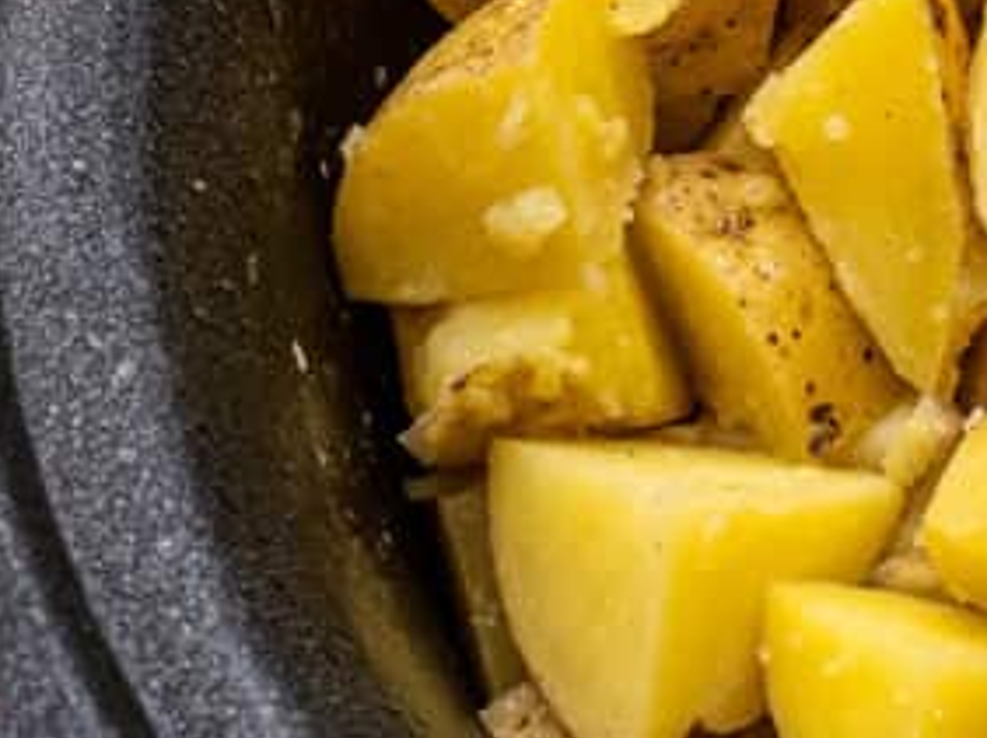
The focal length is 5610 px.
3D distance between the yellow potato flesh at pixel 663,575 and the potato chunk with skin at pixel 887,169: 5.1 centimeters
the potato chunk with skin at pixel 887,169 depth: 58.1 centimeters
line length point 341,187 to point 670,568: 6.0 centimeters
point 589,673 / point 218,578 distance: 4.4 centimeters
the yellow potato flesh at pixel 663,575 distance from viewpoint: 55.6 centimeters
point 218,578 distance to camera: 53.6 centimeters
